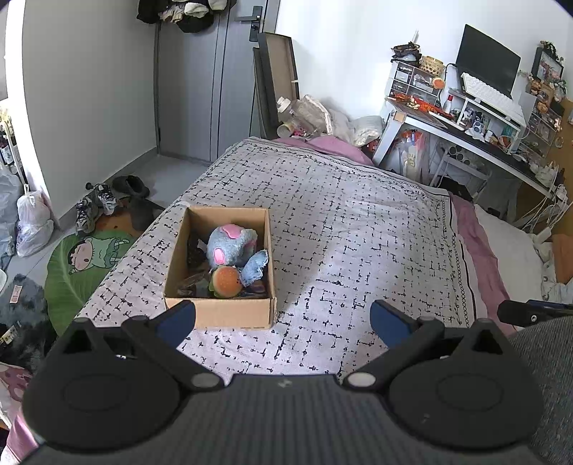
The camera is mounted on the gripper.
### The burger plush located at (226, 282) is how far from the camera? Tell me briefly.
Estimated at 406 mm.

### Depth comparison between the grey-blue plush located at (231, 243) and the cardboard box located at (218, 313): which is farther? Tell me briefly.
The farther one is the grey-blue plush.

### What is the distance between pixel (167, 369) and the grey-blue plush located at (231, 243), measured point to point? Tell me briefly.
They're about 382 mm apart.

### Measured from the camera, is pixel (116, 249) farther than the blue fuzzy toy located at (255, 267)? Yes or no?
yes

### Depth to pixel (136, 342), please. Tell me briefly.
70 mm from the camera.

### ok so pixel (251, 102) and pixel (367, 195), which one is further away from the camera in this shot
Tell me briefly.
Pixel (251, 102) is deeper.

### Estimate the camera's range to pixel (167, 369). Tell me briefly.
Roughly 61 mm from the viewpoint.

